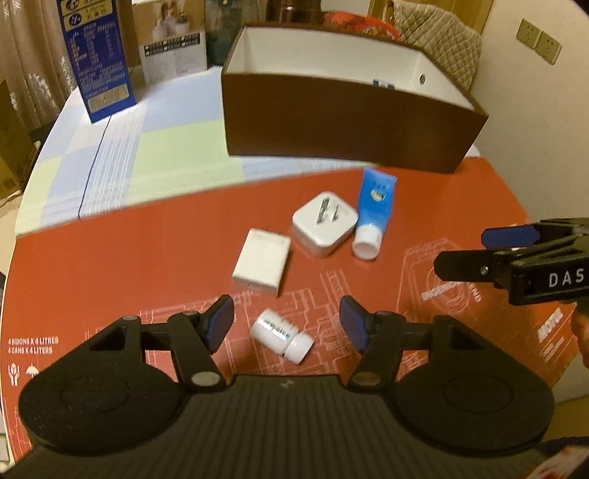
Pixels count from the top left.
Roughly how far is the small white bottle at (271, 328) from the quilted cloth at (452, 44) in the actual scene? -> 90.6 cm
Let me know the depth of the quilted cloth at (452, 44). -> 56.8 cm
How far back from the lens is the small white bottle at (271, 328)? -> 20.0 cm
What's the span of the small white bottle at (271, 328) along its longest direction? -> 4.6 cm
